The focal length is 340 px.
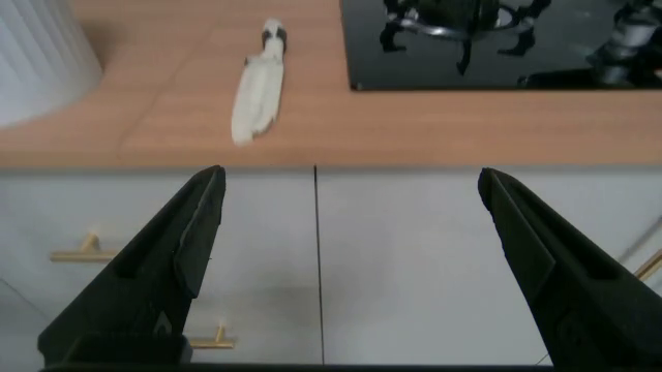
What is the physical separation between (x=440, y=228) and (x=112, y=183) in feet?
1.12

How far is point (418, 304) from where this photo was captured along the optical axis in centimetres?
53.0

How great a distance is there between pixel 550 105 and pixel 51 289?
65.8cm

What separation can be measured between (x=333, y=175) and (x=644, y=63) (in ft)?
1.27

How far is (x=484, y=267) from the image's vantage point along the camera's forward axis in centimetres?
45.0

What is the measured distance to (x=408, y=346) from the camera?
26.60 inches

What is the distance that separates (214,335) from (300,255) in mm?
302

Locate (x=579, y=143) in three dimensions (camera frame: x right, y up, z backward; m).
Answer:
(0.221, 0.036, -0.295)

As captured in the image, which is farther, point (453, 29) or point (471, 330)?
point (471, 330)

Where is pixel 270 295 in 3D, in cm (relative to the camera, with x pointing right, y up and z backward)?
(-8.5, -16.2, -49.3)

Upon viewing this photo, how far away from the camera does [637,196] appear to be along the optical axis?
0.35 meters

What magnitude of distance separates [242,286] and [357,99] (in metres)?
0.31

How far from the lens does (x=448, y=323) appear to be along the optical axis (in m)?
0.59

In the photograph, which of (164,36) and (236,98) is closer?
(236,98)

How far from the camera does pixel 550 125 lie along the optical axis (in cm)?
30.2

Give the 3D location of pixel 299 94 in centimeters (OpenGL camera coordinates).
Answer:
(-2.8, 8.6, -32.4)

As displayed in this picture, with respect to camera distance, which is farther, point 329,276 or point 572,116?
point 329,276

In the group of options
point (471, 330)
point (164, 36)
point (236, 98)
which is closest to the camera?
point (236, 98)

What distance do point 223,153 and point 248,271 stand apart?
219mm

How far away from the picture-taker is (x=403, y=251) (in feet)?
1.37

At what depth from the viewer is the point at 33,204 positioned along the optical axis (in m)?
0.34

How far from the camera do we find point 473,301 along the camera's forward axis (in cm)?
52.8

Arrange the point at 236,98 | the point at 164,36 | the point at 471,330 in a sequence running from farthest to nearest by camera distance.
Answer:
the point at 471,330 > the point at 164,36 > the point at 236,98
